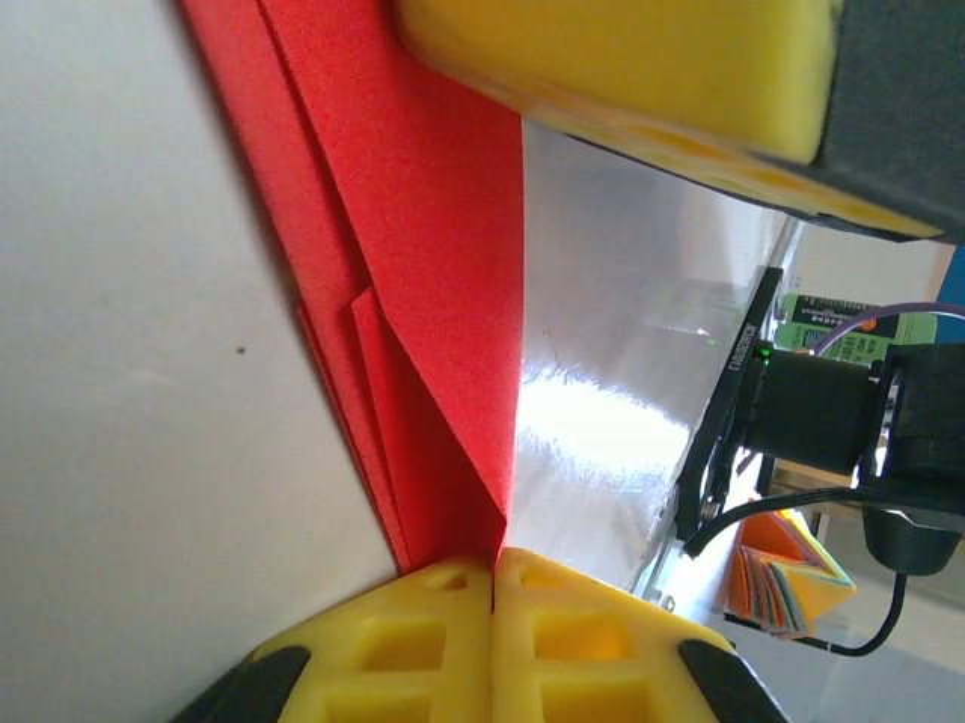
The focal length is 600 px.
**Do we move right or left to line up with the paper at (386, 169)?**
left

